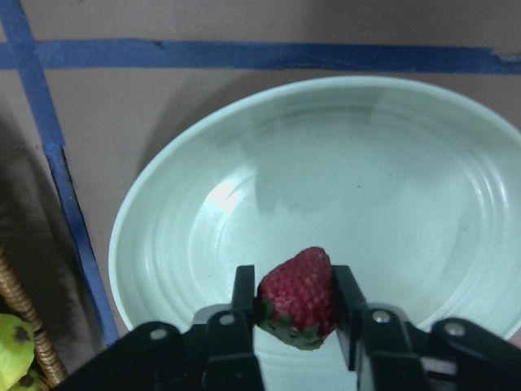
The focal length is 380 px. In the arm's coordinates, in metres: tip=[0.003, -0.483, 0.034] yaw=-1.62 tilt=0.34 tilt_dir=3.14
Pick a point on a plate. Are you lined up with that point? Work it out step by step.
Plate: at (389, 173)
Spot straight below the gripper: (294, 286)
Gap right in the image ≈ 0.041 m
Gap up in the image ≈ 0.038 m
Image right, in the arm's axes = (cos(yaw), sin(yaw)) = (cos(-1.62), sin(-1.62)) = (-0.049, -0.999)
Image up, in the arm's axes = (-sin(yaw), cos(yaw)) = (0.999, -0.049)
Move = gap right * image right + gap up * image up = 0.041 * (-0.049, -0.999) + 0.038 * (0.999, -0.049) = (0.036, -0.043) m
New position = tip + move = (0.003, -0.483) + (0.036, -0.043) = (0.039, -0.526) m
Distance to move = sqrt(0.036^2 + (-0.043)^2) = 0.056 m
Lined up (within 0.02 m)? 0.056 >= 0.02, so no
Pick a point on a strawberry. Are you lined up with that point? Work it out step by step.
Strawberry: at (294, 301)
Spot straight below the gripper: (294, 286)
Gap right in the image ≈ -0.002 m
Gap up in the image ≈ 0.016 m (as if seen from straight overhead; perspective puts the point's pixel below the landing spot)
Image right, in the arm's axes = (cos(yaw), sin(yaw)) = (cos(-1.62), sin(-1.62)) = (-0.049, -0.999)
Image up, in the arm's axes = (-sin(yaw), cos(yaw)) = (0.999, -0.049)
Move = gap right * image right + gap up * image up = -0.002 * (-0.049, -0.999) + 0.016 * (0.999, -0.049) = (0.016, 0.001) m
New position = tip + move = (0.003, -0.483) + (0.016, 0.001) = (0.019, -0.482) m
Distance to move = sqrt(0.016^2 + 0.001^2) = 0.016 m
Lined up (within 0.02 m)? 0.016 < 0.02, so yes
